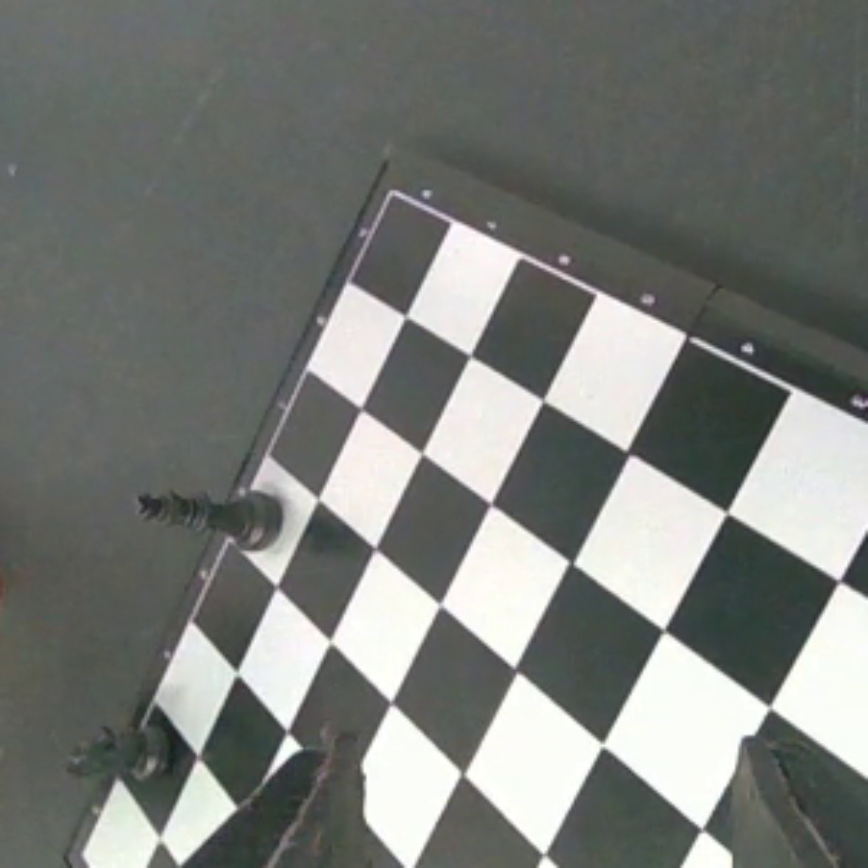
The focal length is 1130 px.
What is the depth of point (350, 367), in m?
0.353
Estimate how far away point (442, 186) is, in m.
0.346
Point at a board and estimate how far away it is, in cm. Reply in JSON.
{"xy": [621, 523], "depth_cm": 27.8}
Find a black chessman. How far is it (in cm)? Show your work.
Position in the image: (249, 520)
Edge pixels: (160, 521), (281, 521)
Apparent size = 281 - 160 = 121 px
Physical size ≈ 3.9 cm
Depth = focal length · physical size / apparent size = 1130 · 3.9 / 121 = 36.4 cm
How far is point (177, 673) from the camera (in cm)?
37.8
